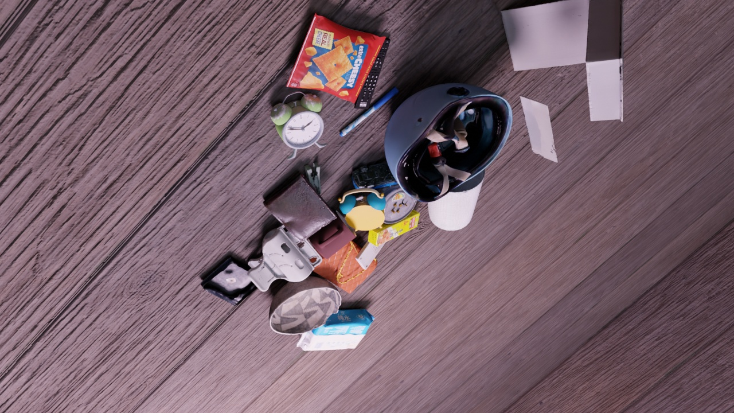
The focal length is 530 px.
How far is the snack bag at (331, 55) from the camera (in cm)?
89.6
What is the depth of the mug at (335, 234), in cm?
113.9
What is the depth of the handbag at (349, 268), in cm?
126.0
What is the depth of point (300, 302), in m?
1.209
